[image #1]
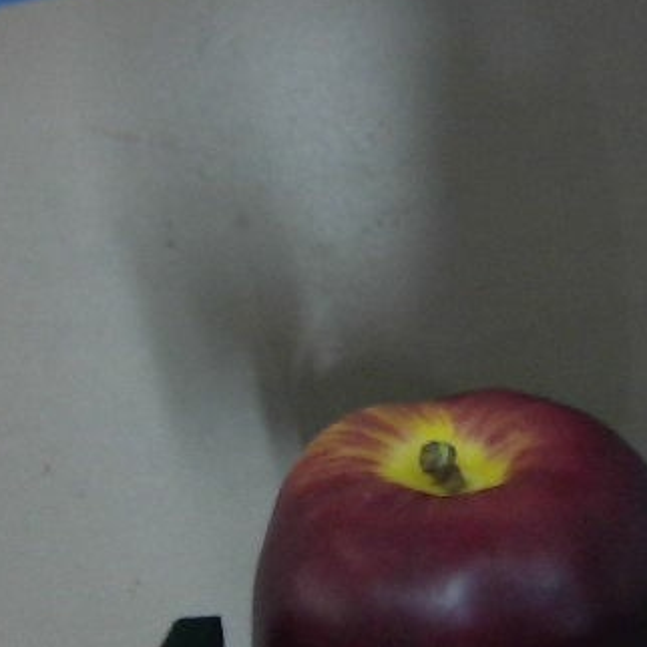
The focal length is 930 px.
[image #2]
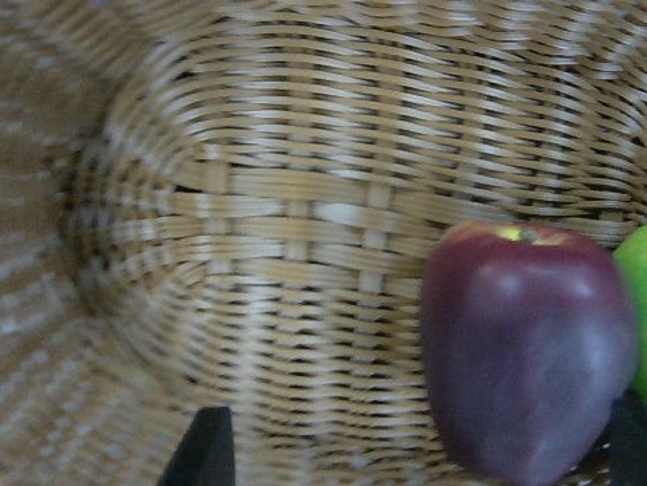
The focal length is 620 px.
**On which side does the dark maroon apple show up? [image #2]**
Right.

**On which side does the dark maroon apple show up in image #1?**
Right.

